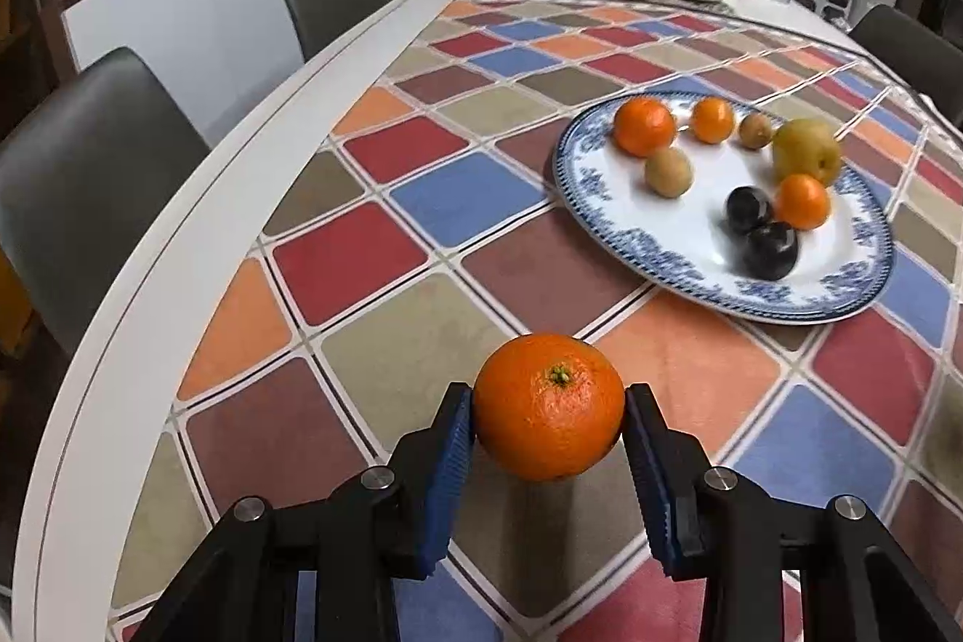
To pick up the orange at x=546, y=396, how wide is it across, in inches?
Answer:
1.4 inches
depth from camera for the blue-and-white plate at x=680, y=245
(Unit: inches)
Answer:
8.4 inches
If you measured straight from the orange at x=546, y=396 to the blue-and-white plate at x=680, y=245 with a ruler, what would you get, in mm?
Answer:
142 millimeters
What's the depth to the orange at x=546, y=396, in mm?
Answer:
96 millimeters
